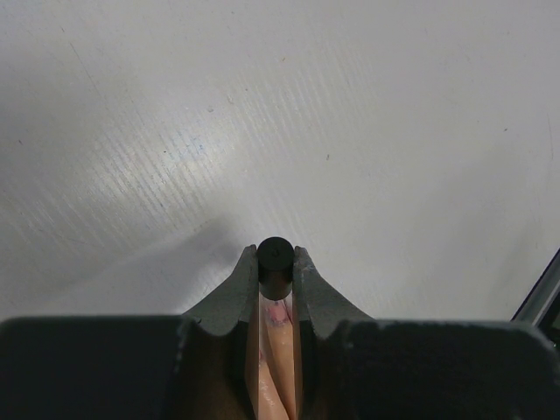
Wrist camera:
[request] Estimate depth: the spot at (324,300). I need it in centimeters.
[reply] About 8.9 centimeters.
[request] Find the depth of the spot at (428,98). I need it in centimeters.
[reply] About 24.8 centimeters.
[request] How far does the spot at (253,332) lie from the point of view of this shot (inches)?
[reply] About 3.4 inches.
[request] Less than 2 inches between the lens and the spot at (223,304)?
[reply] No.
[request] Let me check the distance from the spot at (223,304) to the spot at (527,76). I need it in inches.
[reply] About 14.9 inches.
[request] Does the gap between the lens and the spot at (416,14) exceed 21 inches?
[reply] No.
